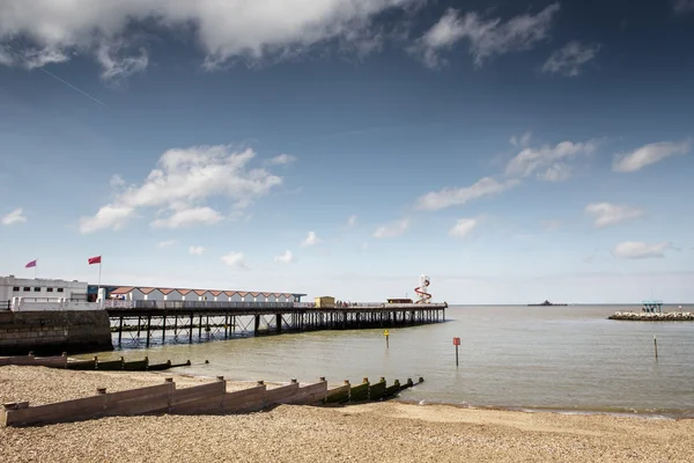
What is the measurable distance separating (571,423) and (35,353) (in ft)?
124

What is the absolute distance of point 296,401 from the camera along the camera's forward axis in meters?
18.0

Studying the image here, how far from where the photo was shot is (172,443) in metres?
10.8

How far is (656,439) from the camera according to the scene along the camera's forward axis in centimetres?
1631

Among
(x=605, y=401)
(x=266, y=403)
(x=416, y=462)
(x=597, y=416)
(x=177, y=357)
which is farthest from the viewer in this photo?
(x=177, y=357)

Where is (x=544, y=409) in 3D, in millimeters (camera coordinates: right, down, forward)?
(10388, 9352, 22828)

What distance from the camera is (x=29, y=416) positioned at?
1055 centimetres

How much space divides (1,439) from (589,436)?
18.3 meters

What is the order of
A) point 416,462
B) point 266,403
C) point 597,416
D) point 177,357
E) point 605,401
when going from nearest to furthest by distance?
point 416,462
point 266,403
point 597,416
point 605,401
point 177,357

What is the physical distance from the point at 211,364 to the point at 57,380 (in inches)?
696

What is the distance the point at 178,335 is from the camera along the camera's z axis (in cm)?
6831

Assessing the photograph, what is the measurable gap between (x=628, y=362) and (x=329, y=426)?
121ft

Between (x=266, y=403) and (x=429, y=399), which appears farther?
(x=429, y=399)

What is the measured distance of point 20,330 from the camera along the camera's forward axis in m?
33.7

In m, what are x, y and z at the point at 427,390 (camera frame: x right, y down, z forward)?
(4.98, 9.85, 26.84)

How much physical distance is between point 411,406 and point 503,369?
1664cm

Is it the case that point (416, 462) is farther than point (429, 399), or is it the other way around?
point (429, 399)

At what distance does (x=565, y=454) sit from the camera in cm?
1302

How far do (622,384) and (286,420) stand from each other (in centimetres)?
2574

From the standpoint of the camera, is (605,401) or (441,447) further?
(605,401)

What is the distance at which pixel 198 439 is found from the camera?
11.4 m

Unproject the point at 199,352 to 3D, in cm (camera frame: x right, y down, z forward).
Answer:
(-1491, 1222, 4381)

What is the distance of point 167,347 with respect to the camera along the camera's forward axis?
47.8 metres
